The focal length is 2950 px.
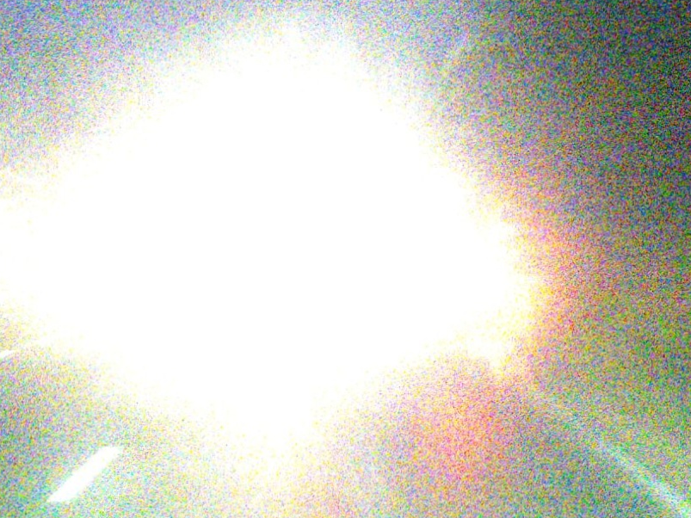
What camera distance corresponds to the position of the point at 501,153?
29.6 meters

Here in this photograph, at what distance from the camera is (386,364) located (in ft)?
97.6

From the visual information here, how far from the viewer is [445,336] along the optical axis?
29.7 metres

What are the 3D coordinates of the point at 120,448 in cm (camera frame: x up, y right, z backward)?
(-123, -147, -1926)

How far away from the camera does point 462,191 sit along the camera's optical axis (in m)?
29.7

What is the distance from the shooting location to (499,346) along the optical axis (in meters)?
29.8

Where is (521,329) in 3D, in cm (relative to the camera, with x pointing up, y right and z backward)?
(-71, 178, -2985)

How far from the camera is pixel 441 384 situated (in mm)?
29766

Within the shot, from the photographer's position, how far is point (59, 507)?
15.5m

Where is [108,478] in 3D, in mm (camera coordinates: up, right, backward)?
(-1321, -1427, -17820)

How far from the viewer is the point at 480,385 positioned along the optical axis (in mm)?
29724

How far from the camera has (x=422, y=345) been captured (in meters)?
29.7
